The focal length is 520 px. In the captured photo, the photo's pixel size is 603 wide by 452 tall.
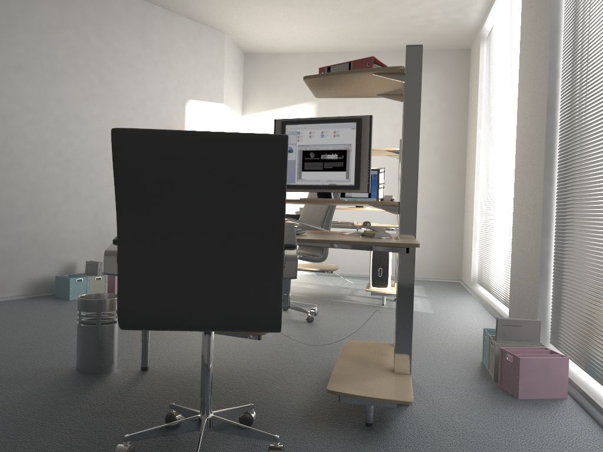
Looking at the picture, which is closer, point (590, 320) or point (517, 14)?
point (590, 320)

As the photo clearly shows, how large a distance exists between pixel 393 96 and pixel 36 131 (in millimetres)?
3406

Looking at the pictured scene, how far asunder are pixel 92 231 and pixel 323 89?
3.34 m

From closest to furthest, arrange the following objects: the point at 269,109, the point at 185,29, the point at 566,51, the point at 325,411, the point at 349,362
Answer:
1. the point at 325,411
2. the point at 349,362
3. the point at 566,51
4. the point at 185,29
5. the point at 269,109

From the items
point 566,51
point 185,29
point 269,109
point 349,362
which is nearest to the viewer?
point 349,362

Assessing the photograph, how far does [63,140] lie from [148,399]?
3.36 metres

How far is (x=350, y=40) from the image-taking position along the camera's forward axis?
649 centimetres

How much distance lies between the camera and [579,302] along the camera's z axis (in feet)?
8.77

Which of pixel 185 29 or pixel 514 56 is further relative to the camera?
pixel 185 29

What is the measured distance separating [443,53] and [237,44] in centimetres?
266

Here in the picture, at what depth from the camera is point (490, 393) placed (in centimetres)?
247

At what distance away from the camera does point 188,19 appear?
594 centimetres

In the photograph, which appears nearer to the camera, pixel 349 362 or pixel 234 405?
pixel 234 405

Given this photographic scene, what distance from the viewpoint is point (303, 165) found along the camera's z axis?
8.66 feet

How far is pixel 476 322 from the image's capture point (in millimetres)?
4133

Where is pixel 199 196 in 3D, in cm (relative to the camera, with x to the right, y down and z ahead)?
(-29, -8, 149)

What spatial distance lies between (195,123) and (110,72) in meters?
1.16

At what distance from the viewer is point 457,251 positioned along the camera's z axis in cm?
674

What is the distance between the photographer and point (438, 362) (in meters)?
2.97

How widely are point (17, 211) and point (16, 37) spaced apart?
1.48 meters

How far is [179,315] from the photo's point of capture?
154 cm

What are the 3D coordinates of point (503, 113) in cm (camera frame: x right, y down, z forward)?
(183, -102, 473)

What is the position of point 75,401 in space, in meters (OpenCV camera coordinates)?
(-0.96, 0.74, 2.21)
